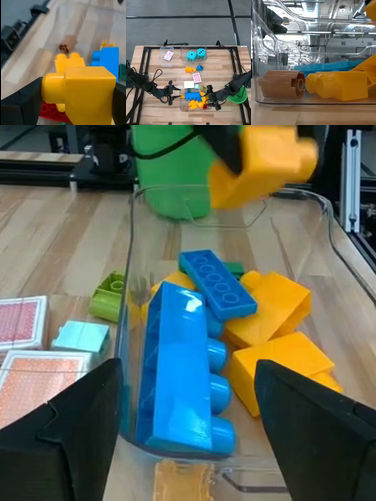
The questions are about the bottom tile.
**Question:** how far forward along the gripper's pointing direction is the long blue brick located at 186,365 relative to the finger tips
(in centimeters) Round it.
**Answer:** about 10 centimeters

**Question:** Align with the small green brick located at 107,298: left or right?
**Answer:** left

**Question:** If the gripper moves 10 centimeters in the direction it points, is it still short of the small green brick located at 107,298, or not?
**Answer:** yes

